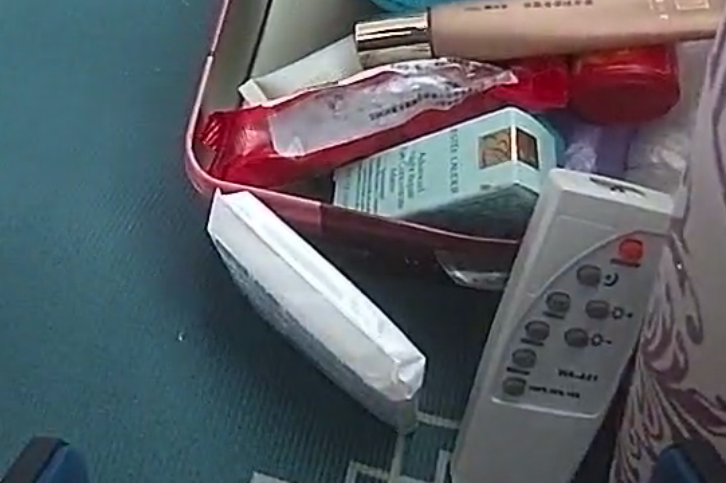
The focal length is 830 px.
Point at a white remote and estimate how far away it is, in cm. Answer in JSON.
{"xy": [565, 340], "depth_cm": 24.4}
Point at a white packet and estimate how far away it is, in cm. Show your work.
Pixel: (317, 313)
Opposite edges: (210, 211), (416, 399)
Span in the image = √((416 − 210)² + (399 − 211)²) = 279 px
Physical span ≈ 8.3 cm
Distance = focal length × physical span ÷ span in the image = 830 × 8.3 ÷ 279 = 24.7 cm
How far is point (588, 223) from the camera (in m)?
0.226
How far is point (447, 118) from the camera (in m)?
0.266
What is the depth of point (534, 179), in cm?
23.9
